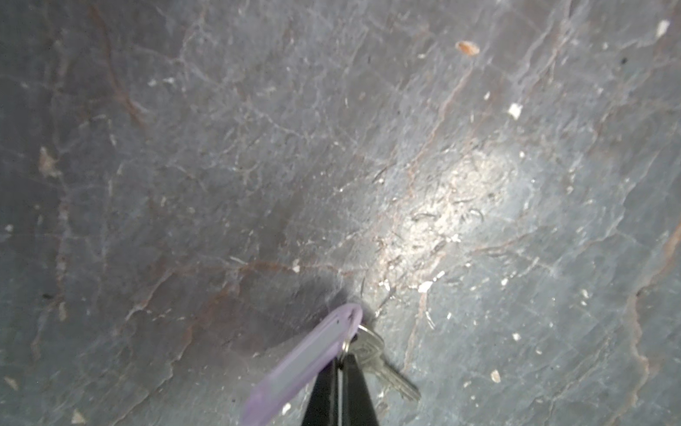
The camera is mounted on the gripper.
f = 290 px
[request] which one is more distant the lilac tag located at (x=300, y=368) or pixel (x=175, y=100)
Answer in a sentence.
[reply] Between the lilac tag located at (x=300, y=368) and pixel (x=175, y=100), the object deeper in the scene is the lilac tag located at (x=300, y=368).
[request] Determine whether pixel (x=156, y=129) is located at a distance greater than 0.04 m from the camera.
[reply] Yes
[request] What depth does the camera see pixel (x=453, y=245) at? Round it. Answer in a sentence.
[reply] The depth of pixel (x=453, y=245) is 0.11 m.
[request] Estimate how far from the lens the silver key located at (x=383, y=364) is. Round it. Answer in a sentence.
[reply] Seen from the camera, the silver key located at (x=383, y=364) lies at a depth of 0.12 m.
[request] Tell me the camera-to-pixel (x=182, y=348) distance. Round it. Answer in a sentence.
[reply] The estimated depth of pixel (x=182, y=348) from the camera is 0.11 m.
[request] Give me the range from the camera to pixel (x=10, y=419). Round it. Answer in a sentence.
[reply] The range from the camera to pixel (x=10, y=419) is 0.11 m.
